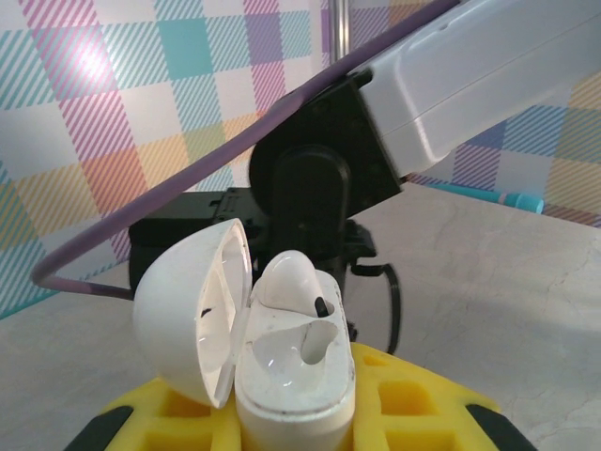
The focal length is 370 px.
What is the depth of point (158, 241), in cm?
20.3
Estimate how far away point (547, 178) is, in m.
0.680
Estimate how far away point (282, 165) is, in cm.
15.5
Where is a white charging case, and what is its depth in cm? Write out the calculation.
Pixel: (208, 333)
Opposite edges: (152, 264), (354, 403)
Span in the image = √((354 - 152)² + (403 - 264)²) = 245 px
Actual span ≈ 4.1 cm
Distance from the camera = focal length · actual span / span in the image = 370 · 4.1 / 245 = 6.2 cm
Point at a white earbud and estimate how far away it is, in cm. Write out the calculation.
Pixel: (288, 282)
Opposite edges: (262, 274), (320, 287)
Span in the image = √((320 - 262)² + (287 - 274)²) = 59 px
Actual span ≈ 1.3 cm
Distance from the camera = focal length · actual span / span in the image = 370 · 1.3 / 59 = 8.2 cm
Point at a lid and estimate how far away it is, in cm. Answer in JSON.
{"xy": [192, 293], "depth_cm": 5.8}
